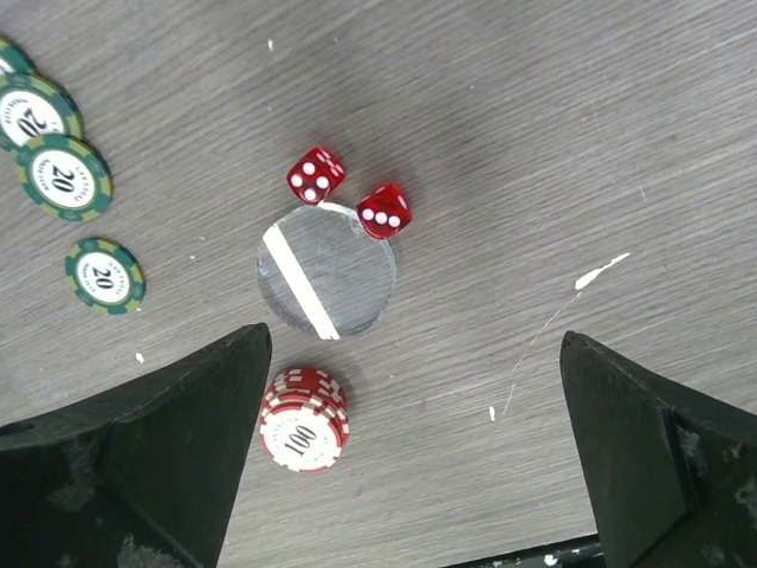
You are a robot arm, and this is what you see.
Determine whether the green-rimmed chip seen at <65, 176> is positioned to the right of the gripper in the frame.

no

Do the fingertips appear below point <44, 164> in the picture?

yes

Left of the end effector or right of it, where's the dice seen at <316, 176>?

left

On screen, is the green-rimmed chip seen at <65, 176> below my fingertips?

no

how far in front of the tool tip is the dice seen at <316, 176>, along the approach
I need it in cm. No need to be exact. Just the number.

8

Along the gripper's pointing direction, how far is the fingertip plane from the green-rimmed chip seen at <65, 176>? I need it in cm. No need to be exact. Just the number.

10

